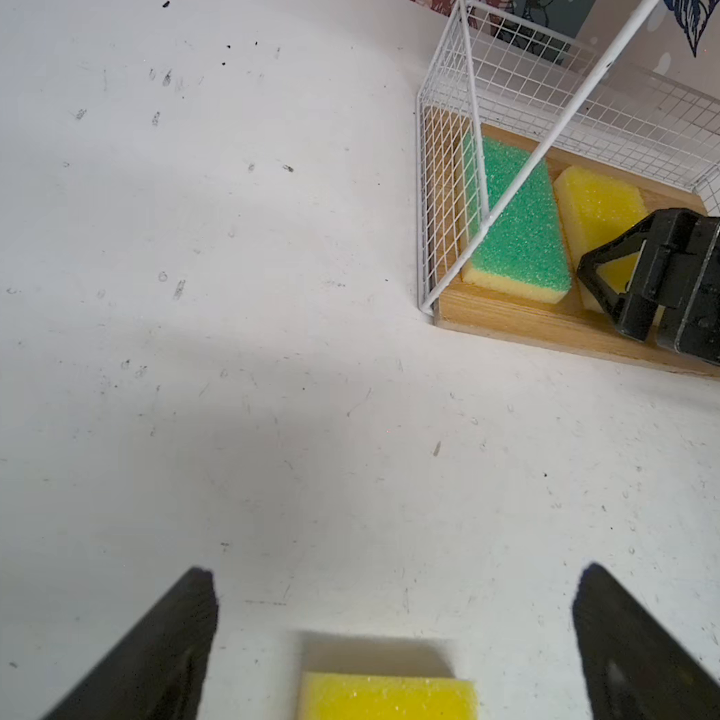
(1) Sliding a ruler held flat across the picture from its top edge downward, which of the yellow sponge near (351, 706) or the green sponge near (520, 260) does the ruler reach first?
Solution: the green sponge
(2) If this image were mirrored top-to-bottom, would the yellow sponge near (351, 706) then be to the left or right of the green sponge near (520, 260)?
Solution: left
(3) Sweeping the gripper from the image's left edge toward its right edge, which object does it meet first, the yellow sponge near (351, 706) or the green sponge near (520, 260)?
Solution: the yellow sponge
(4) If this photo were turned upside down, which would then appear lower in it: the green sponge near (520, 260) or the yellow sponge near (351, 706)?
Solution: the green sponge
